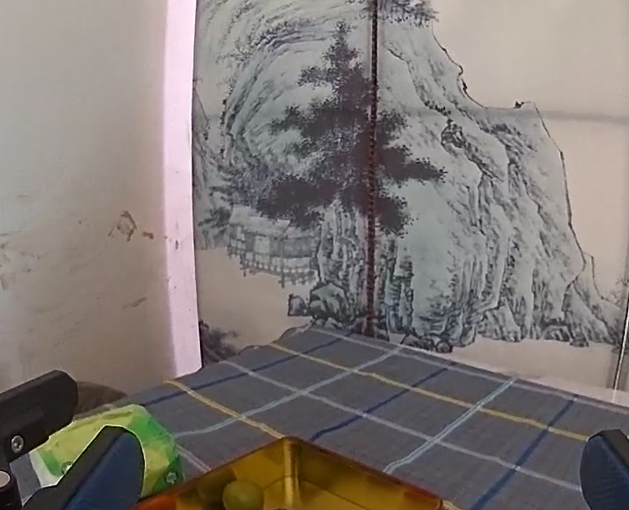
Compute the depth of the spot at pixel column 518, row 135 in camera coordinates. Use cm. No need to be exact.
83 cm

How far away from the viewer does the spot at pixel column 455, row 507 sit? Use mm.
433 mm

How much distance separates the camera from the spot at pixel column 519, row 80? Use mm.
816 mm

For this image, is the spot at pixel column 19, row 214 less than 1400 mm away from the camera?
Yep

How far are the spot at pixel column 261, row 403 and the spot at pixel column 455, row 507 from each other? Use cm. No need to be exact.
30 cm

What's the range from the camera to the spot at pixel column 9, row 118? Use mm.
946 mm

